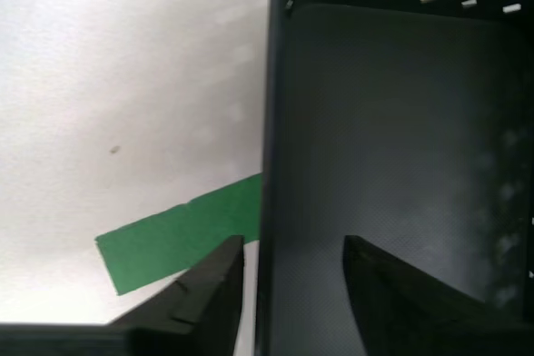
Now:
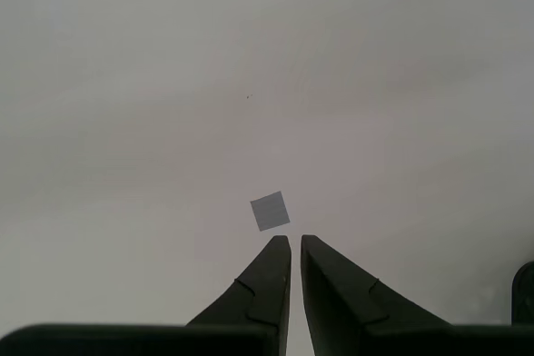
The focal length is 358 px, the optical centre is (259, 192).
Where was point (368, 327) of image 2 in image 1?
on the gripper
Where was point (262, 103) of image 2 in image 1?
out of view
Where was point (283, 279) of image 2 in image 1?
on the gripper
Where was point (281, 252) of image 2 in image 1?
on the gripper
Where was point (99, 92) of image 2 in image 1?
out of view
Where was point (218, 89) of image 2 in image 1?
out of view
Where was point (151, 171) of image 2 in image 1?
out of view
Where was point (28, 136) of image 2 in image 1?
out of view
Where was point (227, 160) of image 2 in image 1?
out of view
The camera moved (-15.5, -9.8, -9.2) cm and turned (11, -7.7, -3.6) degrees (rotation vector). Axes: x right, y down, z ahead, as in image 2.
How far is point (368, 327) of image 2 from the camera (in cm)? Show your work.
In image 1: it moves with the camera, so can't triangulate
Depth ≈ 5.6 cm
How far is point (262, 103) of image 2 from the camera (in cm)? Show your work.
In image 1: out of view, so can't triangulate
Depth ≈ 26.2 cm
